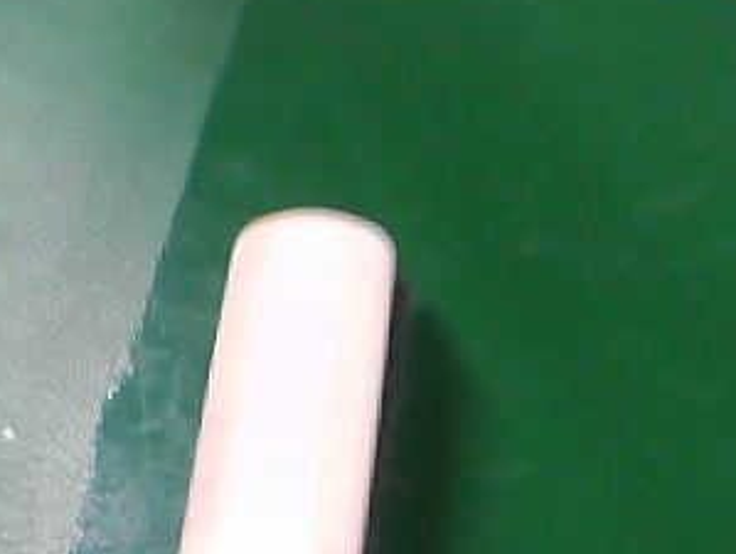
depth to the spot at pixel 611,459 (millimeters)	311
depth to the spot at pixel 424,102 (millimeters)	353
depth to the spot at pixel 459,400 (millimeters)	318
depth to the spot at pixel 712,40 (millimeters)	360
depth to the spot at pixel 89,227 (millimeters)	339
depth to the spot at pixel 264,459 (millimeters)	255
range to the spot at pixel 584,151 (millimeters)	346
